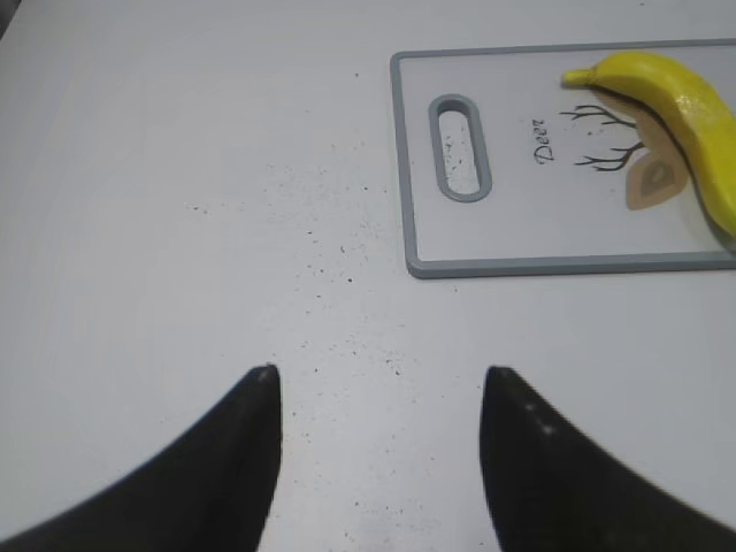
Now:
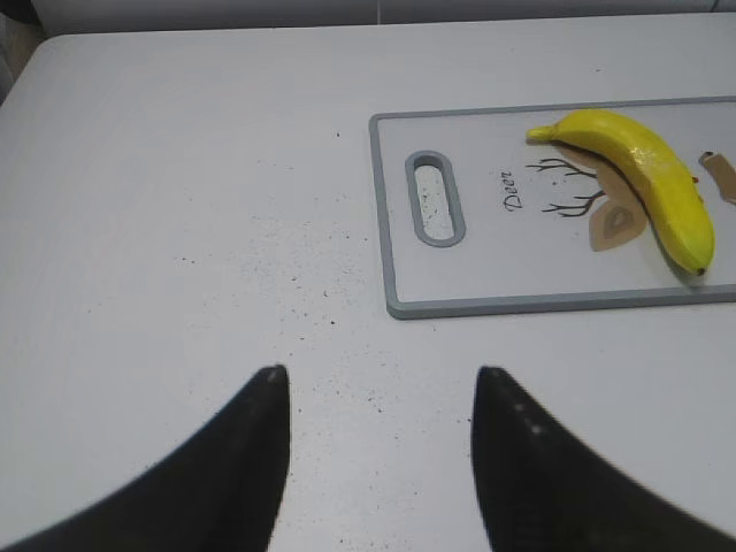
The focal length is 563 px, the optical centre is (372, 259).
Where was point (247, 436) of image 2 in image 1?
on the gripper
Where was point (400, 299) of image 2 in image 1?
[421, 258]
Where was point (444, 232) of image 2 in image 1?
[469, 186]
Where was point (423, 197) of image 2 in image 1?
[447, 146]
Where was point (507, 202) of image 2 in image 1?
[538, 154]
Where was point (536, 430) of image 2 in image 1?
on the gripper
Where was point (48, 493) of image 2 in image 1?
[63, 448]
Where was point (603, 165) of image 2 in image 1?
[643, 113]
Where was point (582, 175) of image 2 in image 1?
[620, 124]
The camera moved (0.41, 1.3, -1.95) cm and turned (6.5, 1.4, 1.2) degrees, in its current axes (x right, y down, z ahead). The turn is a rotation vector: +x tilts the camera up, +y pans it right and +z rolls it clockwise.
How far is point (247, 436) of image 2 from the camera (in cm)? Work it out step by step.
Match in image 1: it moves with the camera, so can't triangulate
Estimated depth ≈ 8.8 cm
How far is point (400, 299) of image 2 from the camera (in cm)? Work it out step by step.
Match in image 1: (421, 258)
Lens distortion: small
Corrected for the turn = (421, 258) rotated by (-6.5, -1.4, -1.2) degrees = (408, 321)
Shift in y = 321 - 299 = 22 px
Pixels from centre = 321 - 259 = 62 px
Depth = (focal length × move down - pixels from centre × move ahead) / shift = (563 × 1.3 - 62 × (-1.95)) / 22 = (731.9 - (-120.9)) / 22 = 852.8 / 22 = 38.8 cm
